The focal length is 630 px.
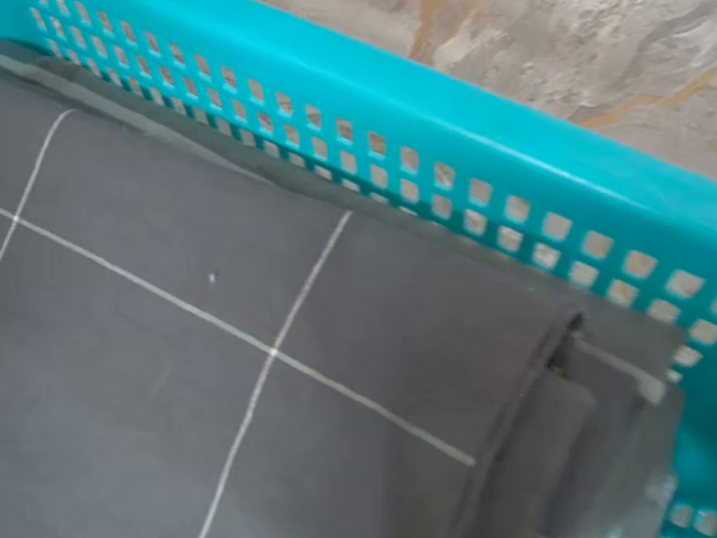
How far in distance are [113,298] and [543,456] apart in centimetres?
12.5

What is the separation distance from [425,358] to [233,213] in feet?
0.220

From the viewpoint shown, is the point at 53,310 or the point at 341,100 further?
the point at 53,310

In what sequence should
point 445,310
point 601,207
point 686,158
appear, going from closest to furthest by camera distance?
point 601,207 < point 445,310 < point 686,158

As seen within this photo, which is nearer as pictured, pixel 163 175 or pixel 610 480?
pixel 610 480

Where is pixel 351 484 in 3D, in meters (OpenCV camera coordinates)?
(-0.002, 0.051, 0.162)

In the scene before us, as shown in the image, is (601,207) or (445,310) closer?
(601,207)

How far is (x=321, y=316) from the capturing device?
17.1 cm

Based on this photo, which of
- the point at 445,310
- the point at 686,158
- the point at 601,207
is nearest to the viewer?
the point at 601,207

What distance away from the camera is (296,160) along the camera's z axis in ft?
0.642

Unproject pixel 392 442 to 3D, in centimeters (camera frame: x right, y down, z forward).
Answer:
(0.8, 4.1, 16.1)

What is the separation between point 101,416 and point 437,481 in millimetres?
96

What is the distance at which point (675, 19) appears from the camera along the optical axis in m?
0.270

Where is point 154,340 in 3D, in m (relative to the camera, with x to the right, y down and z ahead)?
(-0.059, 0.019, 0.182)

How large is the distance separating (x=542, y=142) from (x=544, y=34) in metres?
0.158

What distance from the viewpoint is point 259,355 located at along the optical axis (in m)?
0.174

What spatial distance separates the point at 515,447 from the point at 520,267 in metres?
0.044

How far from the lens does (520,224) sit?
159 millimetres

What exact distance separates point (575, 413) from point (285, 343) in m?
0.076

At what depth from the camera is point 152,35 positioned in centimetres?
18.8

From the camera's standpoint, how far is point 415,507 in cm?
15.5

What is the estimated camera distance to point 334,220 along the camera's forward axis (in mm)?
175

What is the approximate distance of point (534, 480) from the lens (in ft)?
0.486
